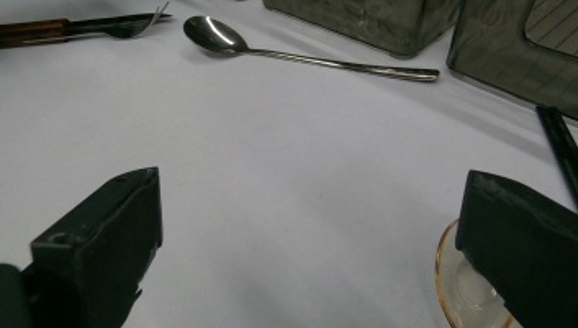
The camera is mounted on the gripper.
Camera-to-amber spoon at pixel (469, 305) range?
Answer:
about 0.131 meters
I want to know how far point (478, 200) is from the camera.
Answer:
about 0.088 meters
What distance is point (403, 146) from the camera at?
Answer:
about 0.184 meters
